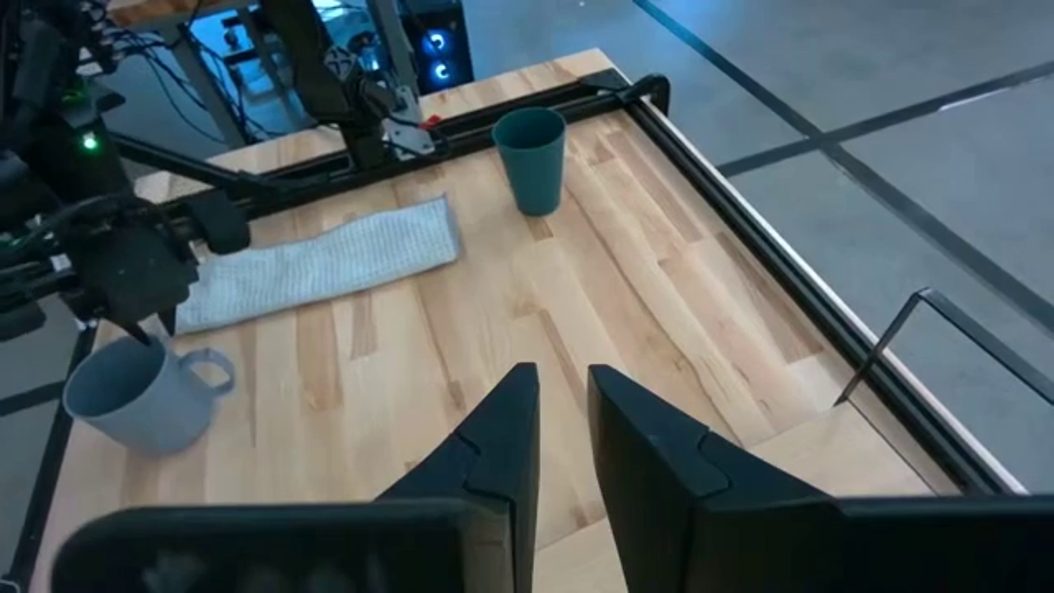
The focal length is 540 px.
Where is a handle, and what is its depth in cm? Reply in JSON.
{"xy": [206, 354], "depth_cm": 50.3}
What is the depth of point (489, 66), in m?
2.65
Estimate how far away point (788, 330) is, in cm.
51.3
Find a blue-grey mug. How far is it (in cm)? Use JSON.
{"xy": [137, 392], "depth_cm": 50.0}
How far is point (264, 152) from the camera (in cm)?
80.9
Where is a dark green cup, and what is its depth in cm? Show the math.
Position in the image: (532, 129)
Edges: (529, 107), (529, 214)
Size in pixels = 214 - 107 = 107 px
Real size ≈ 12.3 cm
Depth = focal length · real size / size in pixels = 540 · 12.3 / 107 = 62.1 cm
